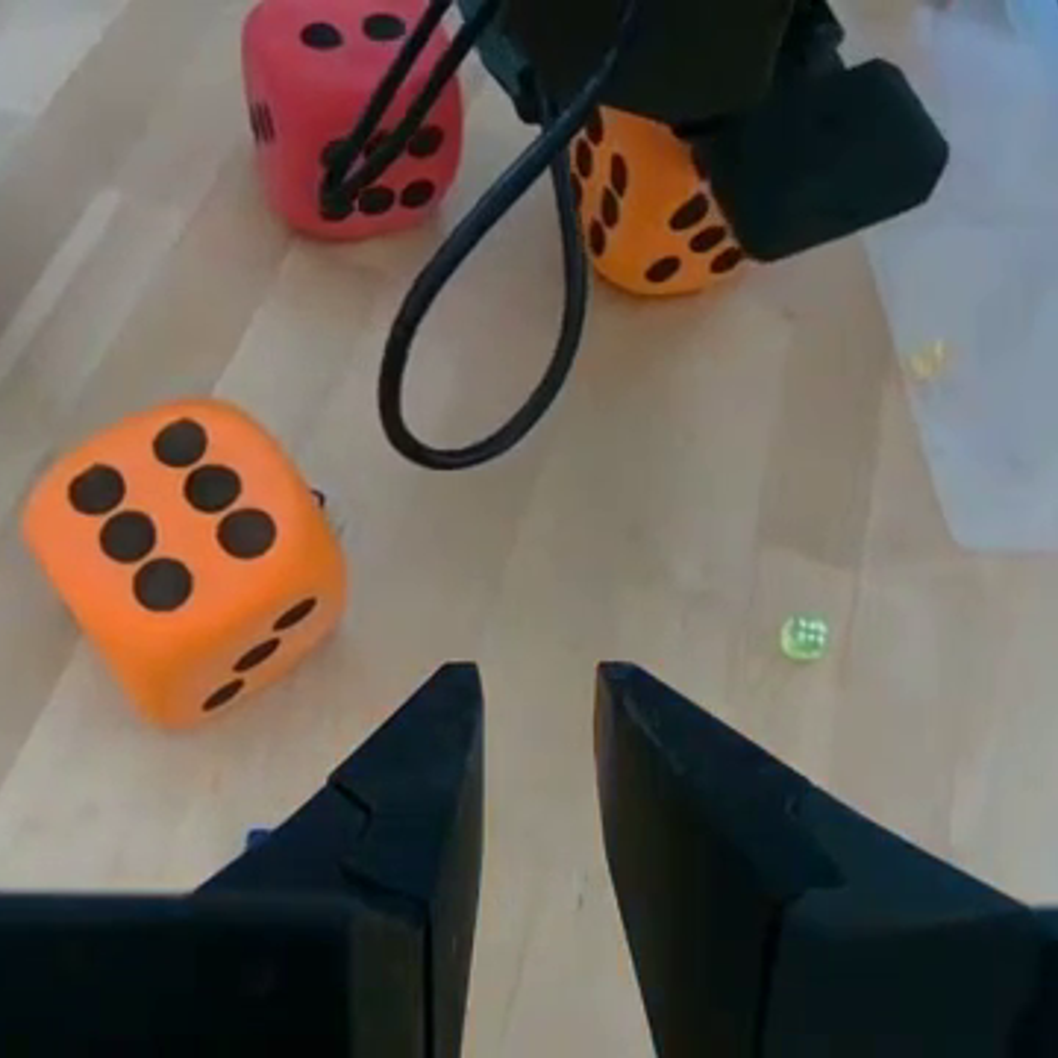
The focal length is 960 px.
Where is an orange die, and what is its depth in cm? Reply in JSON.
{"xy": [177, 530], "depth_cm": 30.5}
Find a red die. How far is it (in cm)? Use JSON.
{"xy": [321, 45], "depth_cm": 41.7}
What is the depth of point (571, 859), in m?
0.345
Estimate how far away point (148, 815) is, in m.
0.334
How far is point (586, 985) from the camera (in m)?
0.329
